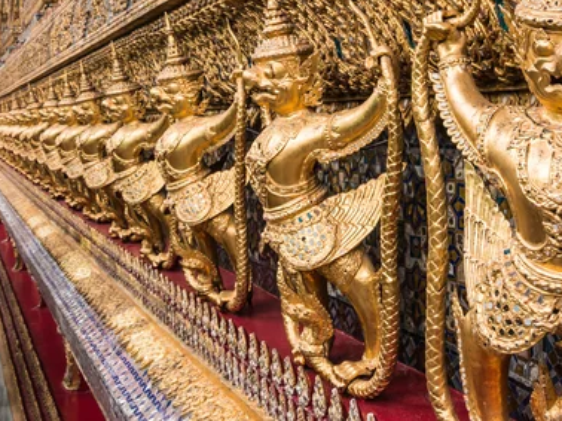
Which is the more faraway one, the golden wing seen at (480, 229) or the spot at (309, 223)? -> The spot at (309, 223)
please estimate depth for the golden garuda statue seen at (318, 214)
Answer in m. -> 2.34 m
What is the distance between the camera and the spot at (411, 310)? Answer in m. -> 2.59 m
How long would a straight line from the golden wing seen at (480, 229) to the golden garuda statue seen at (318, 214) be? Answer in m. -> 0.50 m
